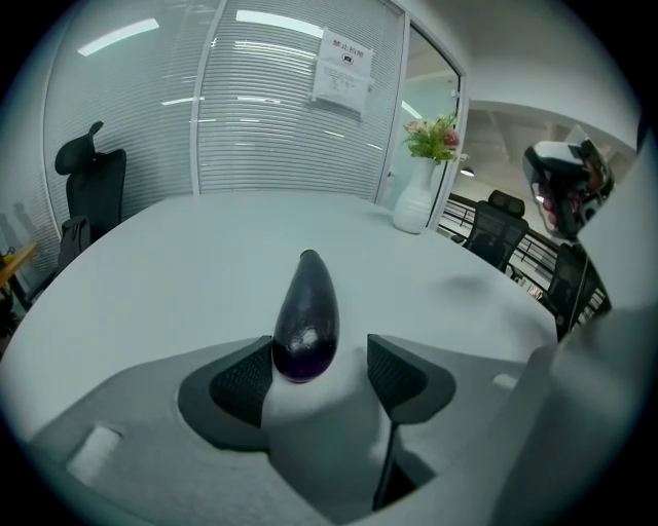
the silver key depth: Not in view
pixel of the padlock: Not in this picture
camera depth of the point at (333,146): 76 cm
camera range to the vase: 36 cm
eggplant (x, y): (305,314)
